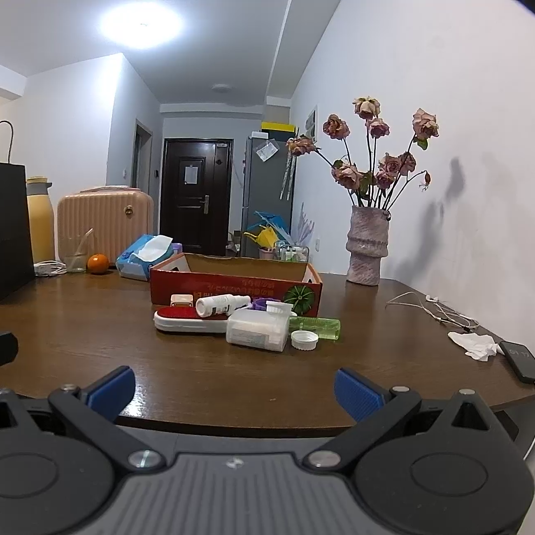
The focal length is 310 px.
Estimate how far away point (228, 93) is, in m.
3.804
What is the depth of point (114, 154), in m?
2.913
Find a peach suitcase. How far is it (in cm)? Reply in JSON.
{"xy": [119, 212], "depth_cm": 84.9}
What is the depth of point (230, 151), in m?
4.793
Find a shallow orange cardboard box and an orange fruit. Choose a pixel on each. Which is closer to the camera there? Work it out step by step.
Shallow orange cardboard box: pixel (295, 283), depth ≈ 55.2 cm
Orange fruit: pixel (98, 262), depth ≈ 81.4 cm
Comparison: 55.2 < 81.4
Answer: shallow orange cardboard box
